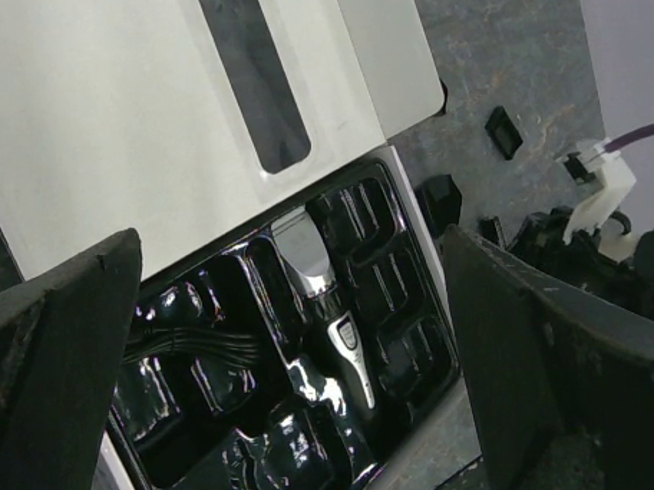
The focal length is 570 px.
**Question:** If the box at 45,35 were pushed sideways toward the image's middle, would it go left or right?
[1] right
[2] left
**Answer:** [1] right

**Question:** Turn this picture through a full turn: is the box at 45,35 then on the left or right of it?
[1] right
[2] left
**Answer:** [2] left

